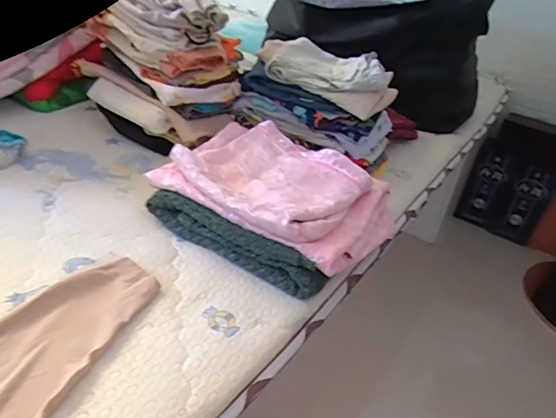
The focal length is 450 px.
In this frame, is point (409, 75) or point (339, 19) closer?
point (339, 19)

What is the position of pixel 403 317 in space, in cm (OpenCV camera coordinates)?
(41.6, 36.1, 149.1)

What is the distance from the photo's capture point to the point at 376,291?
150.8 cm

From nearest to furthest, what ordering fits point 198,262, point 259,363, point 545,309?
point 259,363
point 198,262
point 545,309

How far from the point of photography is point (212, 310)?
55.1 centimetres

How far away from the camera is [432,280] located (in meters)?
1.518

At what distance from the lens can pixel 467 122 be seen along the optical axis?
123.2cm

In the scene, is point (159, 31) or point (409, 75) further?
point (409, 75)

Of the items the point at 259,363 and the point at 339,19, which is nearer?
the point at 259,363

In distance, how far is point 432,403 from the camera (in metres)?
1.424

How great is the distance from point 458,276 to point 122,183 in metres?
1.201

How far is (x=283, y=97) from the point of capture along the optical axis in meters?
0.833

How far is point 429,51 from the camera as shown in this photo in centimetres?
111.9

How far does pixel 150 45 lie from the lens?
77.7cm

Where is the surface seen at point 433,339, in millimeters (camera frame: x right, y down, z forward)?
(501, 421, 1448)

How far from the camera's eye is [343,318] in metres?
1.553

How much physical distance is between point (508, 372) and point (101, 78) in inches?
52.95

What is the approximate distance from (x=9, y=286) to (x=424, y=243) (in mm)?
1383

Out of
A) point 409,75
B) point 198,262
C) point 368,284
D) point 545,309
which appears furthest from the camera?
point 545,309

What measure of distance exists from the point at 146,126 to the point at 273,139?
24.7cm

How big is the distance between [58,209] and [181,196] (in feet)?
0.668

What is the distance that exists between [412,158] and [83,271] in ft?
2.525

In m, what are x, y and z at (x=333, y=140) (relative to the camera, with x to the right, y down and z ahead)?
(0.104, -0.127, 0.836)
